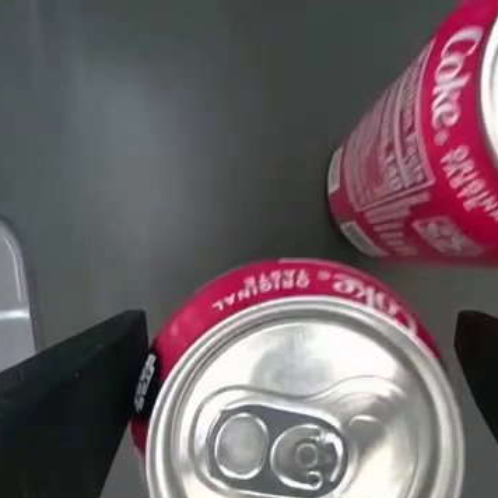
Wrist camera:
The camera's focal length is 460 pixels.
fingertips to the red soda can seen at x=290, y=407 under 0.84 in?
No

